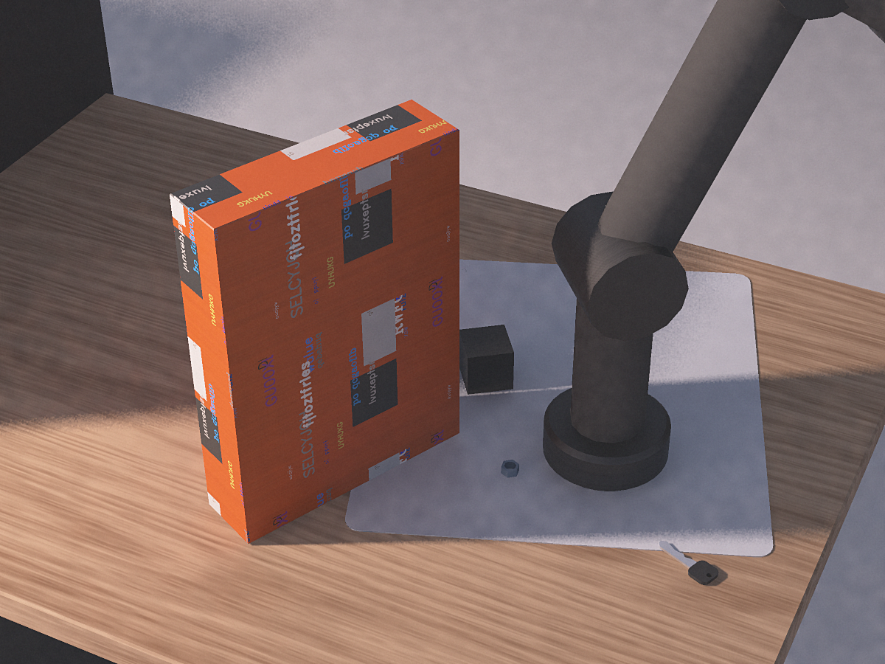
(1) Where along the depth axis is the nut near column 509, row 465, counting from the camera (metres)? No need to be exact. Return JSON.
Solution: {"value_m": 1.3}
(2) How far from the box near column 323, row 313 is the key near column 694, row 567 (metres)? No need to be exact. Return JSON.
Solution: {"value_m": 0.3}
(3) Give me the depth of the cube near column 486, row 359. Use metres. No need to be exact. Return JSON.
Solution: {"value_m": 1.3}
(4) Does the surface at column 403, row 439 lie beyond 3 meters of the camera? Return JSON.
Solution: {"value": false}
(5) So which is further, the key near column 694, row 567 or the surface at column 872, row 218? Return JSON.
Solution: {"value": "surface at column 872, row 218"}
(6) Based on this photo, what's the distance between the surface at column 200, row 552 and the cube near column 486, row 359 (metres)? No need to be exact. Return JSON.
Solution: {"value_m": 0.3}
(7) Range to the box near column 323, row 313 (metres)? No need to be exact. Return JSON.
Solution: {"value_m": 1.2}
